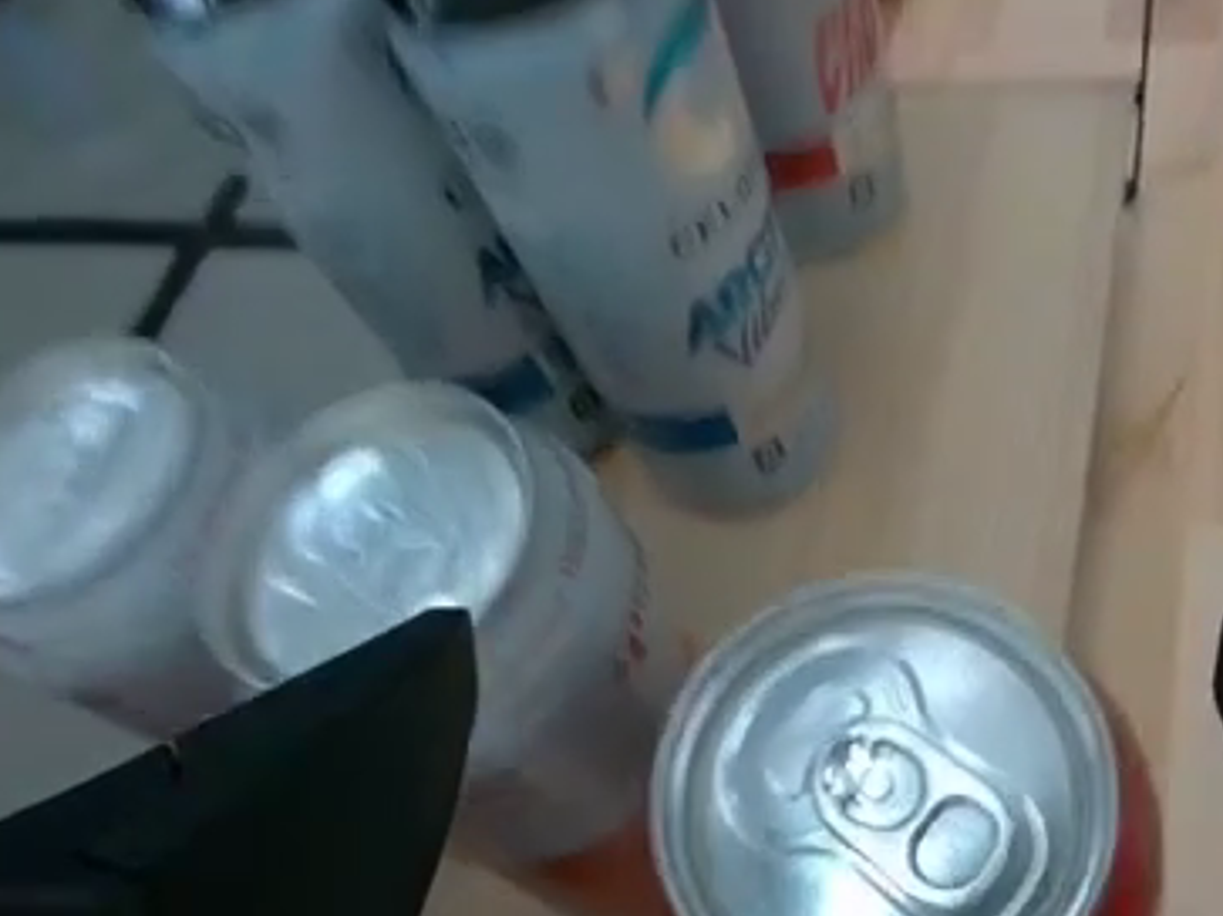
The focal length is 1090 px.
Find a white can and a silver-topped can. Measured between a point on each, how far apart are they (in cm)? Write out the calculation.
White can: pixel (69, 486), depth ≈ 18.6 cm
Silver-topped can: pixel (560, 52), depth ≈ 18.1 cm
Gap across the image ≈ 11.2 cm
Depth gap = 18.6 − 18.1 = 0.5 cm
Straight-line distance = √(gap across the image² + depth gap²) = √(11.2² + 0.5²) = 11.2 cm
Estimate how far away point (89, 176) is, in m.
2.09
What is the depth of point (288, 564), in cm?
16.9
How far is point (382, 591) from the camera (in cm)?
16.2
